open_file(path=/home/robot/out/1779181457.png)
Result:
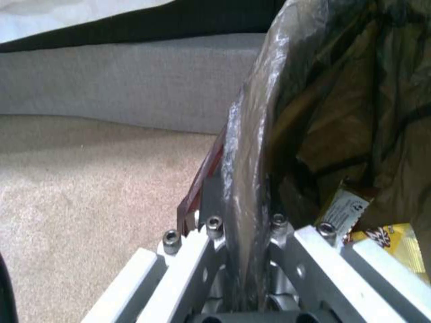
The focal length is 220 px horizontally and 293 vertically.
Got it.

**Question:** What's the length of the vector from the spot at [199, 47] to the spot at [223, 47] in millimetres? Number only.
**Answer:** 51

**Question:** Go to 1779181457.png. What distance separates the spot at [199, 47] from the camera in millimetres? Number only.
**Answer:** 465

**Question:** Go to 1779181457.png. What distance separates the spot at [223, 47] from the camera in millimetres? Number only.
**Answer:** 456

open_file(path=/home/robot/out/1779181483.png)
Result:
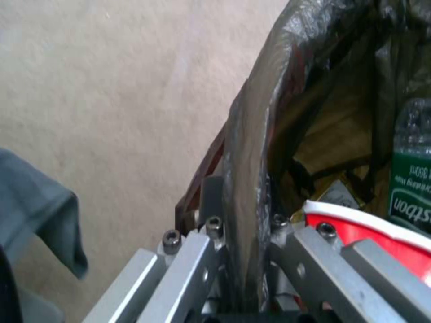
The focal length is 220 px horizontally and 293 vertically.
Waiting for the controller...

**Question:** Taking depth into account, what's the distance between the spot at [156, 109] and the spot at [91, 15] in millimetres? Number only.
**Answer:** 409

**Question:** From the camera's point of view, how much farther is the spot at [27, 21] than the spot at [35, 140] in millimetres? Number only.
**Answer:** 205

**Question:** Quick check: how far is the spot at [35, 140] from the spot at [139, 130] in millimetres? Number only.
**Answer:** 204

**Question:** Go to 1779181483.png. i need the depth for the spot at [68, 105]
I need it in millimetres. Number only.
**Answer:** 506

